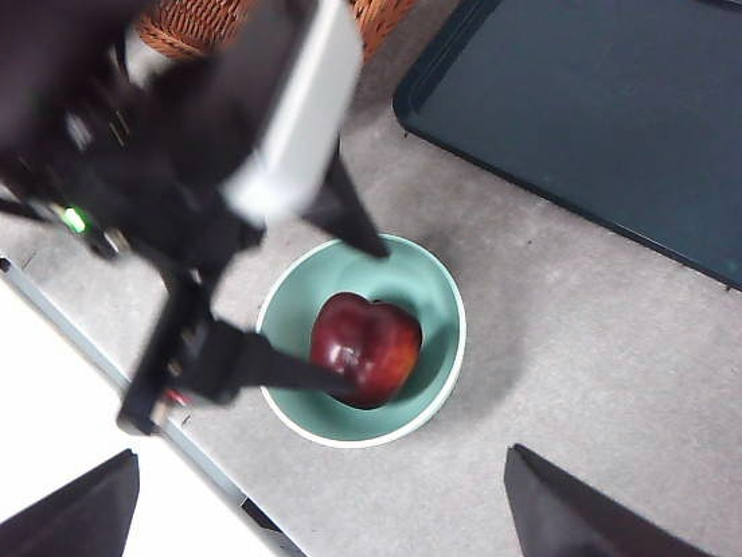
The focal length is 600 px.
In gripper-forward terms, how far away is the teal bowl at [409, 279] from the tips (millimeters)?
238 mm in the pointing direction.

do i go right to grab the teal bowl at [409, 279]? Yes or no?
yes

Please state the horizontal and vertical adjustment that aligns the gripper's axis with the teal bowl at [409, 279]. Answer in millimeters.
The gripper should go 51 mm right and 34 mm down.

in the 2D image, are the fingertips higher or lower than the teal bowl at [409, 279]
In the 2D image, the fingertips appear lower than the teal bowl at [409, 279].

